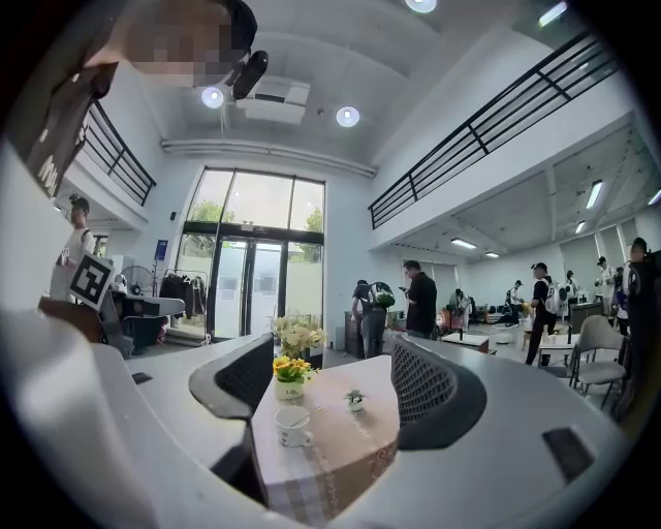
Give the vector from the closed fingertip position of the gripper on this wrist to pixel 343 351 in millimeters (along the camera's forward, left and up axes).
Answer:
(2799, -256, -1797)

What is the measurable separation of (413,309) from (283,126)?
5.097 metres

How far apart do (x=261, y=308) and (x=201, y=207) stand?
2.822 meters

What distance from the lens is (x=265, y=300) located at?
316.9 cm

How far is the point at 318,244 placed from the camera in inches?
149.47

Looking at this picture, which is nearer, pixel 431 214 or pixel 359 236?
pixel 431 214

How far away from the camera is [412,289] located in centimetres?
170.4

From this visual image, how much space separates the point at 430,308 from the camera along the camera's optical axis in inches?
63.03

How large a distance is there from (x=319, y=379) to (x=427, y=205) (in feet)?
9.055

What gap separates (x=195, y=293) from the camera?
2.308m

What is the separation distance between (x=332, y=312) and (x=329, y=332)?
0.432m

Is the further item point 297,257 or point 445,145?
point 297,257

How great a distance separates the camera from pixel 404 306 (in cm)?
397.8

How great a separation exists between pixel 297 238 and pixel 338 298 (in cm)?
168.4

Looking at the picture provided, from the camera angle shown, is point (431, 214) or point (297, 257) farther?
point (297, 257)

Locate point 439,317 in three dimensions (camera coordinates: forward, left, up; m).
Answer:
(4.274, -3.491, -1.829)

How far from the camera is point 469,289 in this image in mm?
4924

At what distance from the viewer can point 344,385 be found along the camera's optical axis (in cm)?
60.3

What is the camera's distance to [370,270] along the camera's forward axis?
12.621 feet

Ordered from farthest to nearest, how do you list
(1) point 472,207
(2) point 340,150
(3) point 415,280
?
(2) point 340,150 > (1) point 472,207 > (3) point 415,280

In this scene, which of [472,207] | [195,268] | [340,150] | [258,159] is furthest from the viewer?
[340,150]

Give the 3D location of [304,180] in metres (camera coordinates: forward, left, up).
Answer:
(4.091, 0.765, 2.290)

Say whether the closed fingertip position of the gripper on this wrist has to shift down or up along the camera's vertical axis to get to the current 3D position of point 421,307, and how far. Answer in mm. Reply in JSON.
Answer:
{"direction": "down", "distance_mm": 482}

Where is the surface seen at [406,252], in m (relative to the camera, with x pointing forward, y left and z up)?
(4.355, -2.232, 0.251)

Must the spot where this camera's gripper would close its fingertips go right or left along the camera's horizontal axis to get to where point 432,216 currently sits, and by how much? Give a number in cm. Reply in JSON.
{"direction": "right", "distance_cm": 161.0}

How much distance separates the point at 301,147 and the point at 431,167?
327.2cm

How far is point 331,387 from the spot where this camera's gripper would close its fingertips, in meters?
0.704
